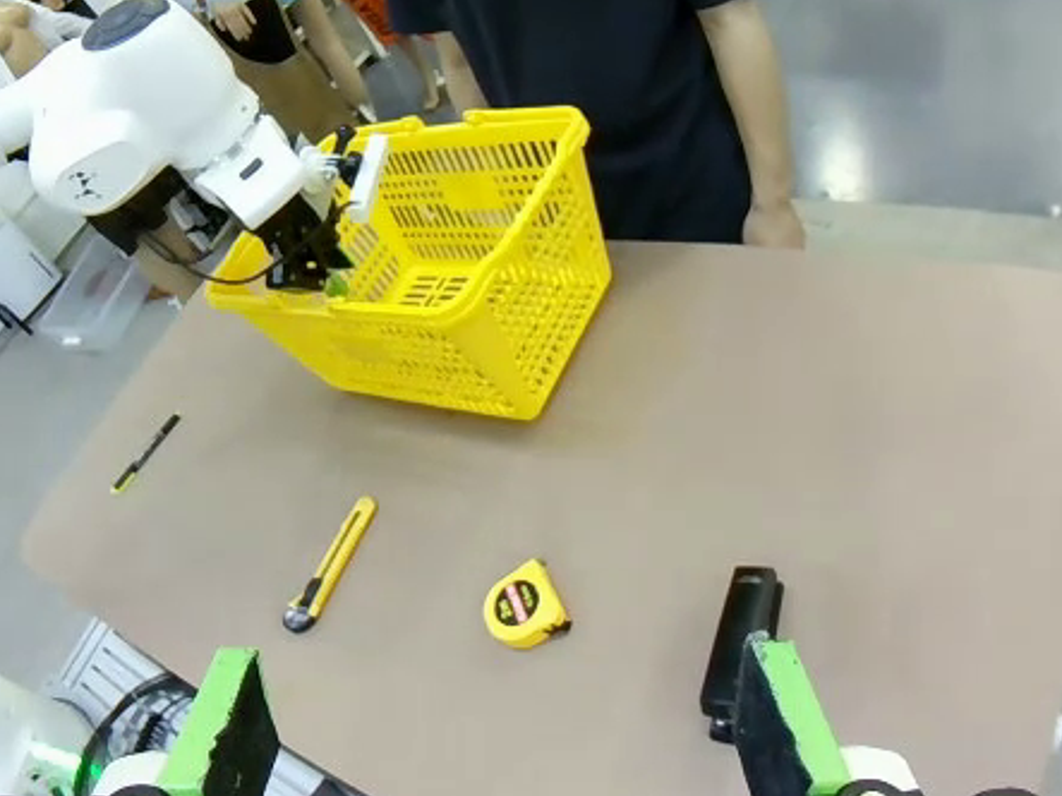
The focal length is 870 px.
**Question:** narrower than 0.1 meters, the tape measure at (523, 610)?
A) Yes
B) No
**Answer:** A) Yes

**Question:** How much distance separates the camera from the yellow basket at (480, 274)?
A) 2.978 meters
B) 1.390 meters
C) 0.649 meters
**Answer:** C) 0.649 meters

